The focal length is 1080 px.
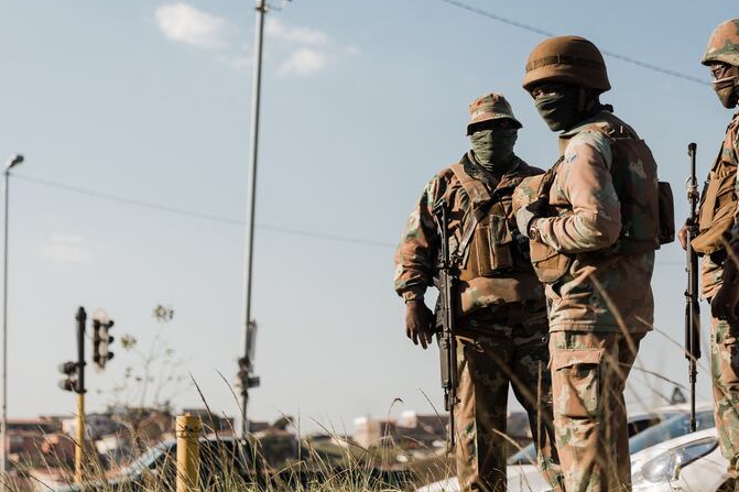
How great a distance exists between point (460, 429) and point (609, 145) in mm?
1664

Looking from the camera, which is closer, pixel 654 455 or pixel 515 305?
pixel 515 305

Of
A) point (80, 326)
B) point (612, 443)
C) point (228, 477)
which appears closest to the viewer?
point (612, 443)

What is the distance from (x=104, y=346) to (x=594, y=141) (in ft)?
35.9

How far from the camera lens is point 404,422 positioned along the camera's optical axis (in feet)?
14.9

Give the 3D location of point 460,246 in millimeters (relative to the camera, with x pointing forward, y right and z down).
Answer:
(5230, 441, 0)

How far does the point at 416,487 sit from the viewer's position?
200 inches

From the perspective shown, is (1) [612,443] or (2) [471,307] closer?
(1) [612,443]

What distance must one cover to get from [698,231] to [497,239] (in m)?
0.91

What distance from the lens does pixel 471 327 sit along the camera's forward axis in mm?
5123

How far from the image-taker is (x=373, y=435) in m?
4.72

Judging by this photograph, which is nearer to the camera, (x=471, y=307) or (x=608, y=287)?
(x=608, y=287)

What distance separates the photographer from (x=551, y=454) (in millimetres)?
4805

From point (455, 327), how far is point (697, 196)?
127 cm

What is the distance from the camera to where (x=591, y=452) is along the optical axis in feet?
12.9

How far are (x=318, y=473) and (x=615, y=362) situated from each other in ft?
6.68

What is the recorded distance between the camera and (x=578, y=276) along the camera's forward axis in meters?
4.09

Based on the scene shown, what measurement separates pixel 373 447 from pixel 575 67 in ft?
6.10

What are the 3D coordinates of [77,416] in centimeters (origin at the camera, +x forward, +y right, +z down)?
(531, -143, 84)

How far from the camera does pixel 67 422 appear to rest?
649 cm

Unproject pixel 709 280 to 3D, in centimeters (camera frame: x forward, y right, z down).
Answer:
(456, 143, 14)

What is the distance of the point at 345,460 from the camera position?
506 centimetres

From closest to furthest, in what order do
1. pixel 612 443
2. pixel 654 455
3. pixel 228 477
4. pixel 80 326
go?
1. pixel 612 443
2. pixel 228 477
3. pixel 654 455
4. pixel 80 326
